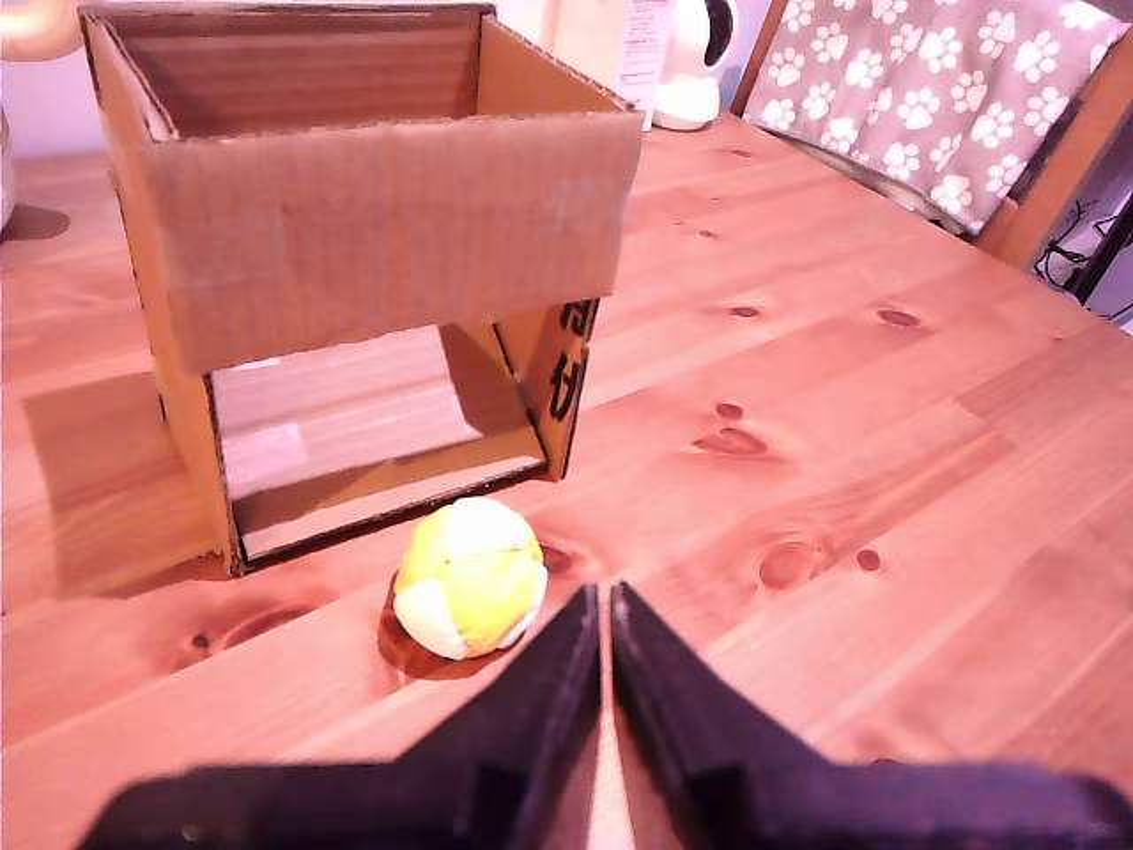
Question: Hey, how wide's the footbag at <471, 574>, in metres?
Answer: 0.053 metres

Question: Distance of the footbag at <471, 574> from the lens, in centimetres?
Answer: 27.2 centimetres

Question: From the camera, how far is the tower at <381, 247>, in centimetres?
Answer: 24.0 centimetres

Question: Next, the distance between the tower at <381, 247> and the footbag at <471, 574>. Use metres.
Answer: 0.111 metres

